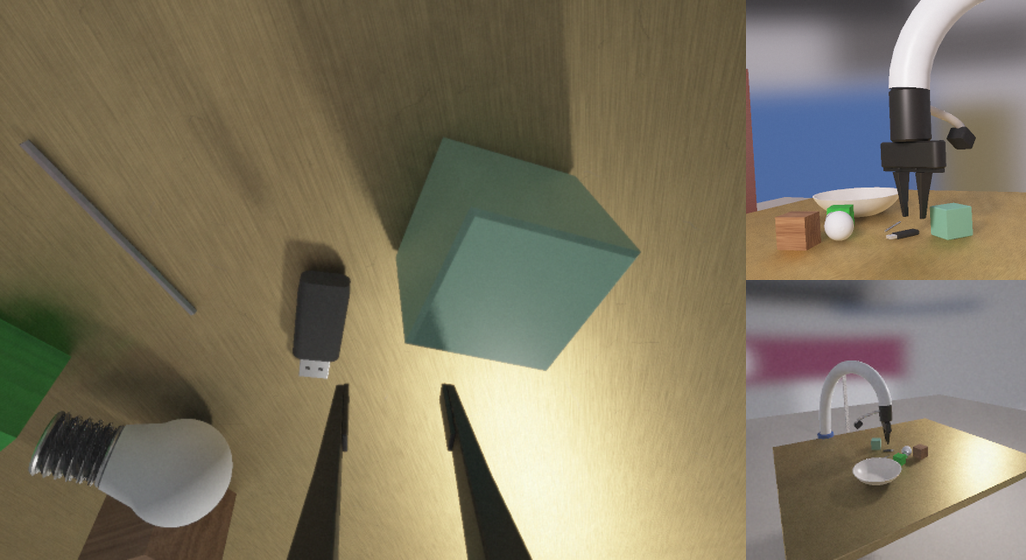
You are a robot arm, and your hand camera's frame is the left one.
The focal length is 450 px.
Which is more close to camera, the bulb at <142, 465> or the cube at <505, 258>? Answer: the cube
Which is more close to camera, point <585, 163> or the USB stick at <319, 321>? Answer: point <585, 163>
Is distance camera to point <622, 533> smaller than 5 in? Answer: no
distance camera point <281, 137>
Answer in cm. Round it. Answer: roughly 13 cm
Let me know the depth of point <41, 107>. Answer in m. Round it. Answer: roughly 0.12 m
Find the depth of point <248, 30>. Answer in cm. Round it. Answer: roughly 11 cm
